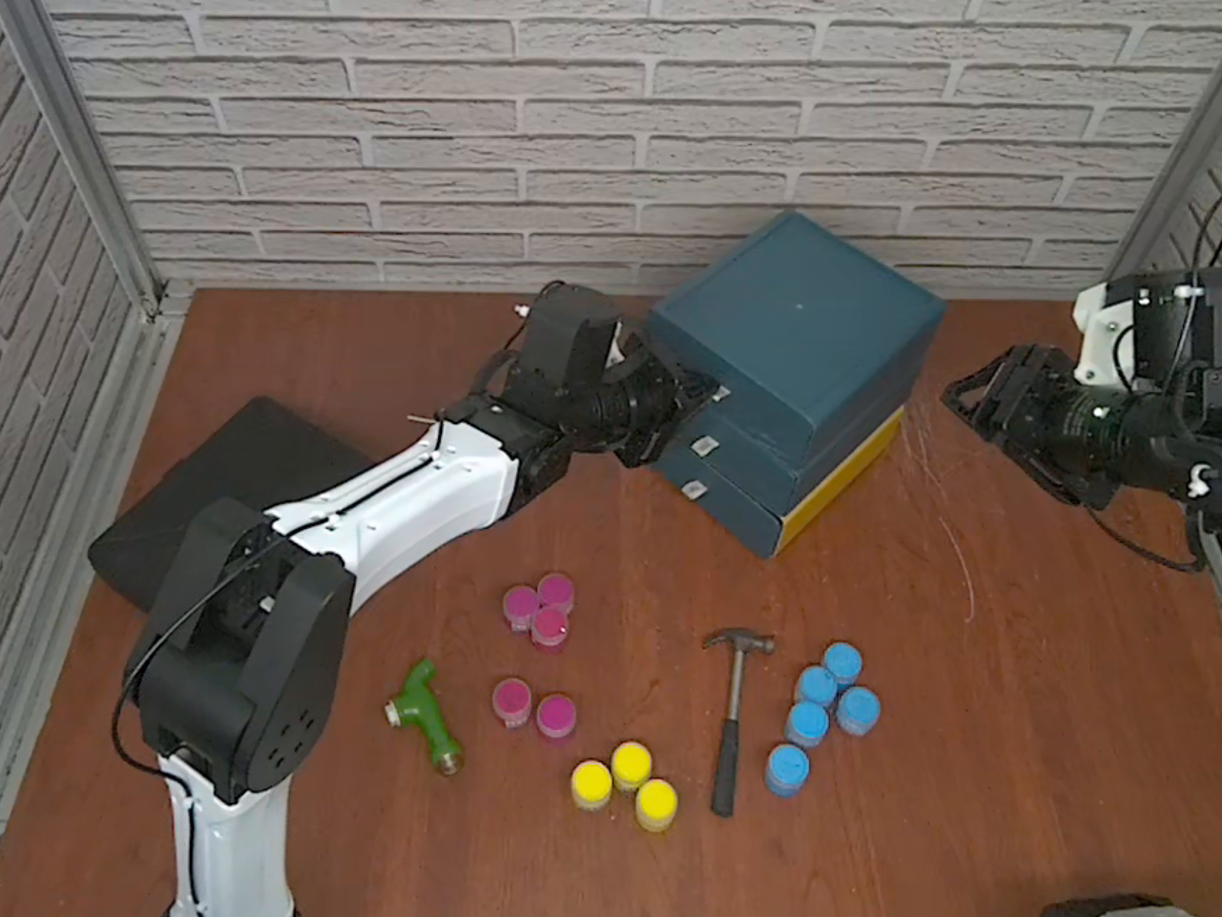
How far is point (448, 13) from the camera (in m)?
0.995
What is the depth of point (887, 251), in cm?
120.3
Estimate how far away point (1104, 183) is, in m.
1.147
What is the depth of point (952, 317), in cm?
92.6
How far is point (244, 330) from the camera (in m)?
1.201
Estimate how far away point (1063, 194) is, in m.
1.159
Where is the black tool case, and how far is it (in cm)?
(204, 472), 101.3 cm
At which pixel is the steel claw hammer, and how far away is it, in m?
(740, 641), 0.934 m
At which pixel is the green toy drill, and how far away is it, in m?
(417, 706), 0.888 m
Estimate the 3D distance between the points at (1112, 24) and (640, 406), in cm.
64.4
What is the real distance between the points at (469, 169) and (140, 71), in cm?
35.1
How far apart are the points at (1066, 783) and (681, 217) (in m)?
0.697
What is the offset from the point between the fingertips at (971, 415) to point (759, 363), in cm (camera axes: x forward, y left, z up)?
13.7, 12.9, 4.1
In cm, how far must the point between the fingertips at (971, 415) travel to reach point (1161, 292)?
20.7
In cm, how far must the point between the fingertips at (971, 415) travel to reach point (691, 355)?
24.2
